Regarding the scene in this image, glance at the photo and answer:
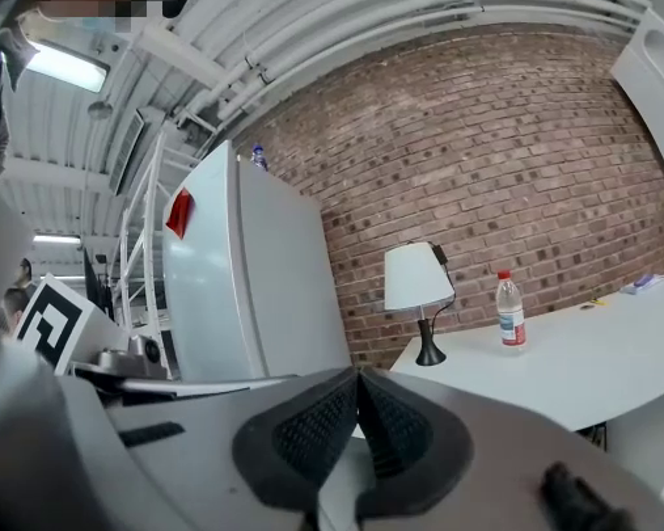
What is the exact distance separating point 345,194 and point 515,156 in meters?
0.888

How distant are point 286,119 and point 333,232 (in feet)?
3.303

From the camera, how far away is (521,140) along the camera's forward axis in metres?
0.600

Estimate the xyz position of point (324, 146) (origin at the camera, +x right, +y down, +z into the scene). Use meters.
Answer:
(-0.063, -0.731, 1.119)

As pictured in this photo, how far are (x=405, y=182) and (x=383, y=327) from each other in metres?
0.718

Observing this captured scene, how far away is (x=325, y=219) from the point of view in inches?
43.00

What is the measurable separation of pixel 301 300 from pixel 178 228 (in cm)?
51.2

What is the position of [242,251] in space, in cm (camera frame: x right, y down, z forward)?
(-24.5, -3.9, 53.1)

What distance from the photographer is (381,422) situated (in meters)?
0.080

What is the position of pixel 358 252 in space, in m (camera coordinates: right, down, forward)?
(0.132, -0.067, 0.992)

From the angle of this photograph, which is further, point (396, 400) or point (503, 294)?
point (503, 294)

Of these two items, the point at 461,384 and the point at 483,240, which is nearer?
the point at 461,384

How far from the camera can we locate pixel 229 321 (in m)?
0.484

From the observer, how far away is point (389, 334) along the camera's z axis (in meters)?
0.897

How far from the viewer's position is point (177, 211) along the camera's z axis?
0.618 metres

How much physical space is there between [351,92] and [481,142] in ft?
2.848

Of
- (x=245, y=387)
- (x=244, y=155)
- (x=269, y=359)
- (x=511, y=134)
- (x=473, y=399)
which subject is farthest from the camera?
(x=244, y=155)

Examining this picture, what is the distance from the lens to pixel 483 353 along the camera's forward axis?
0.459m

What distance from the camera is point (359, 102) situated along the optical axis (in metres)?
1.016

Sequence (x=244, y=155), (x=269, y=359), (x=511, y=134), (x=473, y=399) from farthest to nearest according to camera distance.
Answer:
(x=244, y=155) > (x=511, y=134) > (x=269, y=359) > (x=473, y=399)

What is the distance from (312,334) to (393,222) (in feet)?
2.056

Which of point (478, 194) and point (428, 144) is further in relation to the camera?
point (428, 144)

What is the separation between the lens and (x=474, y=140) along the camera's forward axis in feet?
2.356
